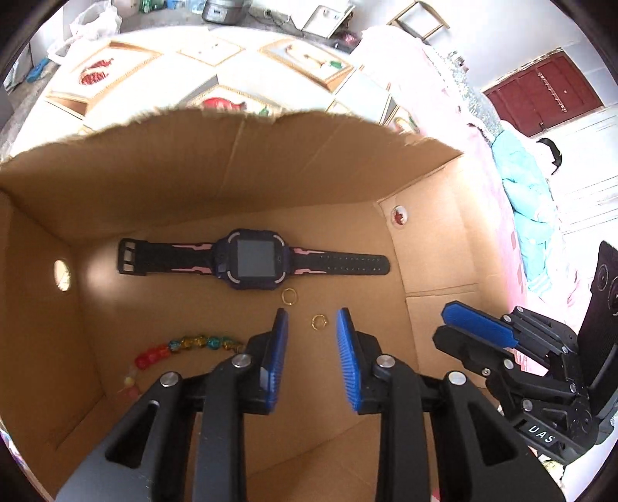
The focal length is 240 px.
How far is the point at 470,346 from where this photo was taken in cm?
10.4

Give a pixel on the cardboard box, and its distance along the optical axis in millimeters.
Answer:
[232, 162], 104 millimeters

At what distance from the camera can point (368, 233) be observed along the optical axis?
0.232 m

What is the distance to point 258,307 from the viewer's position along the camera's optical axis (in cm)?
16.9

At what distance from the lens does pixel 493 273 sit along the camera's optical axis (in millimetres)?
150

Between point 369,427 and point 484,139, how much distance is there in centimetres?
84.2

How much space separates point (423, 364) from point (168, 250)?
0.272 metres

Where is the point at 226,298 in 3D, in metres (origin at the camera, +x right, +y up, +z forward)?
(-0.059, -0.027, 0.160)

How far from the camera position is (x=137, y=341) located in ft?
0.404

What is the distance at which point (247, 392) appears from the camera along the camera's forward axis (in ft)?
0.217

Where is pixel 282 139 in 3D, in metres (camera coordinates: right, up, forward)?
(-0.012, 0.056, 0.099)

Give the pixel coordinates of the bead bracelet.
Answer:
[182, 346]

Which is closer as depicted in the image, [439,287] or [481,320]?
[481,320]

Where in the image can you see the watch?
(253, 265)

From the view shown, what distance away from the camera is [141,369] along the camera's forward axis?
0.391 ft

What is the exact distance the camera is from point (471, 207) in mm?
158

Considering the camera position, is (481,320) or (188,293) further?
(188,293)

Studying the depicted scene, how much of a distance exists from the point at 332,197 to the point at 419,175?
0.083m

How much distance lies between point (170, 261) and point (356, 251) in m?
0.160

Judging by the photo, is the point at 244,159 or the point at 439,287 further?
the point at 439,287
